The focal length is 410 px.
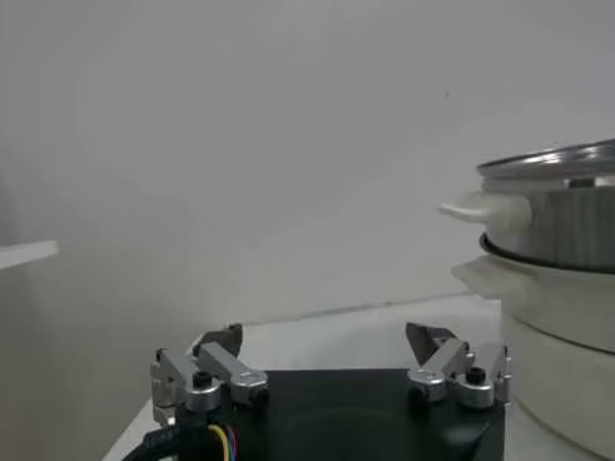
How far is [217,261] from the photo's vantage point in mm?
694

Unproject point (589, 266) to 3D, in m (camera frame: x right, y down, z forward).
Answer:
(0.183, 0.023, 0.266)

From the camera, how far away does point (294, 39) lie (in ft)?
2.071

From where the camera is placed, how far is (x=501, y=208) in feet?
0.995

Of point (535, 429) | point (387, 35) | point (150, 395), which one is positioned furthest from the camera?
point (150, 395)

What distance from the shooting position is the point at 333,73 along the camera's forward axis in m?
0.638

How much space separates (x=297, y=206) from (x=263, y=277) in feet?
0.440

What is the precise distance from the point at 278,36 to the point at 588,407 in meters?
0.595

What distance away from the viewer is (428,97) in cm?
63.9

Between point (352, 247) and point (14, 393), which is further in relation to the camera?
point (14, 393)

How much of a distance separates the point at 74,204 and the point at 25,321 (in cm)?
23.8

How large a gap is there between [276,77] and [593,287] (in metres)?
0.521

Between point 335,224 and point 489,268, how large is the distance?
1.158 feet

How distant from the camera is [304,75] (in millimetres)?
640

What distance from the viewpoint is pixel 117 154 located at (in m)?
0.669

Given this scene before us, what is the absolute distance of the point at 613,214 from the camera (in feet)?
0.811

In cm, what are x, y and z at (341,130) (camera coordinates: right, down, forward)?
(5.3, -15.7, 65.2)

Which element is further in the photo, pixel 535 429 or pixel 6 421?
pixel 6 421

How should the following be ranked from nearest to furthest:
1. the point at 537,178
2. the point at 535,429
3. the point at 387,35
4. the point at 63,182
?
1. the point at 537,178
2. the point at 535,429
3. the point at 387,35
4. the point at 63,182

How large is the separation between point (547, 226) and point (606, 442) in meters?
0.152

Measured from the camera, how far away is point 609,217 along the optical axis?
0.249m

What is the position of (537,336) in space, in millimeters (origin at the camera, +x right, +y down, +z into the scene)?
(178, 82, 316)
